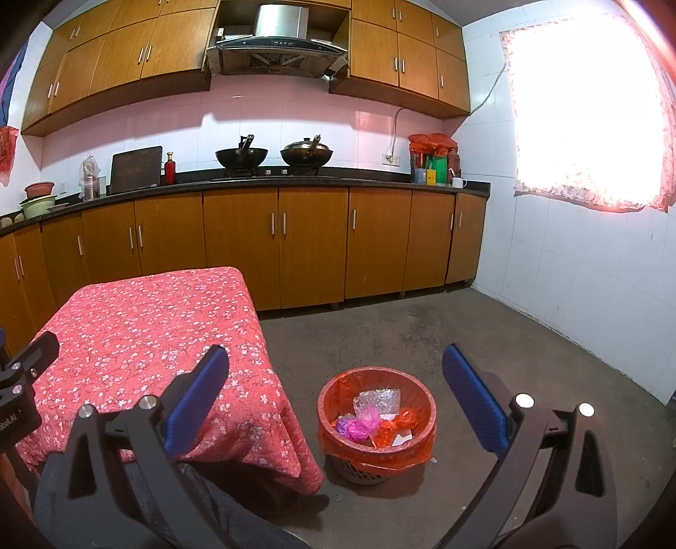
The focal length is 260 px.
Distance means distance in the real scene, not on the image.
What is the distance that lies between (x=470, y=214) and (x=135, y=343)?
6.515ft

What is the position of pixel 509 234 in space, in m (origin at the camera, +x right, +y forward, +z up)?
(1.263, 1.581, 0.301)

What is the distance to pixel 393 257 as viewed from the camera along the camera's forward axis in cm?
159.0

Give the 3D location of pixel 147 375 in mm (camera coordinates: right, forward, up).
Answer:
(-267, 275, -141)

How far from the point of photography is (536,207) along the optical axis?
132.1 cm

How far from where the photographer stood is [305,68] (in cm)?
137.2

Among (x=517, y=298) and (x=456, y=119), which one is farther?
(x=456, y=119)

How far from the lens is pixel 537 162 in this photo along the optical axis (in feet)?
4.056

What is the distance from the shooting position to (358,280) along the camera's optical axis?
1557 millimetres

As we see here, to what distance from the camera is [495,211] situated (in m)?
1.671

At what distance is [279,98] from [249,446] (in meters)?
1.974

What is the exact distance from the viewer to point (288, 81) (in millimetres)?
1493

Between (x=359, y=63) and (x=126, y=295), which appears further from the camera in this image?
(x=359, y=63)

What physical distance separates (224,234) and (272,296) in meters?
0.432

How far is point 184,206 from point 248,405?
3.731 ft

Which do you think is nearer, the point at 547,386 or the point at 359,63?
the point at 547,386

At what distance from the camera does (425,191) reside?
151.7cm

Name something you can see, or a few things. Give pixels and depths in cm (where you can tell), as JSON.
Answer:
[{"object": "waste basket", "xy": [376, 448]}, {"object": "trash", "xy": [372, 418], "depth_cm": 55.0}, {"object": "concrete floor", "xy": [486, 338], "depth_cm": 125.8}]
